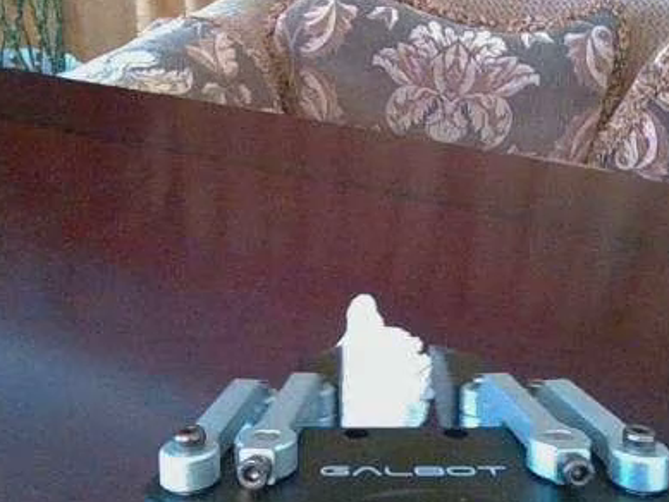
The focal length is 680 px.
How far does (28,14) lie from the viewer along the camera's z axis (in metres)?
1.84

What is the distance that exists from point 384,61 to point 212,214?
1.03 m

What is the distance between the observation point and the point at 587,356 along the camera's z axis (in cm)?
26.2

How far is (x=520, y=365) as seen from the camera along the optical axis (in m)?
0.26

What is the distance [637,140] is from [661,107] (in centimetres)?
7.0

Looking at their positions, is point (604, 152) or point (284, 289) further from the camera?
point (604, 152)

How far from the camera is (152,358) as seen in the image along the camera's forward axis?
0.855ft

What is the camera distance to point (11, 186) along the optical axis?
36.1 cm

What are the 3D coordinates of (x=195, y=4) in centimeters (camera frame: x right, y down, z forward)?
(-46.3, -82.6, 221.6)

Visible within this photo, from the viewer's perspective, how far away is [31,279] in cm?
30.0

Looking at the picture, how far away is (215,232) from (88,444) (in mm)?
126

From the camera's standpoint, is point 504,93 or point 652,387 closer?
point 652,387

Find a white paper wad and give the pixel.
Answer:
[382, 361]

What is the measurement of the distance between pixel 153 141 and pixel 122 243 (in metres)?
0.11

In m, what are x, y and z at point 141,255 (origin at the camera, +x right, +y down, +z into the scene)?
(-0.088, 0.002, 0.314)

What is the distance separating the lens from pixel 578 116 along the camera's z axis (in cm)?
126.0

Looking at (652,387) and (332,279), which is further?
(332,279)

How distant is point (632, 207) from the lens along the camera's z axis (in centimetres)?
35.4
